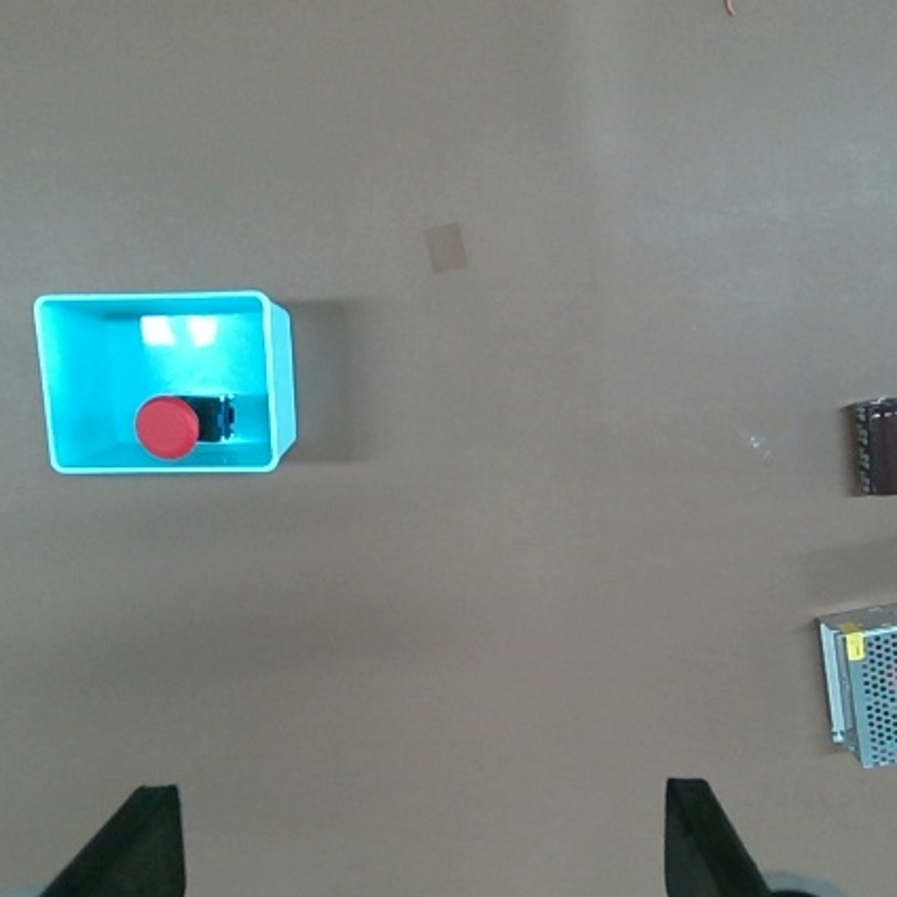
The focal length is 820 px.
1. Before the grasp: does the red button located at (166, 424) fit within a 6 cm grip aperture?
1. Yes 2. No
1. Yes
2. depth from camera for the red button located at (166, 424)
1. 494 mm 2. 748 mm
1. 494 mm
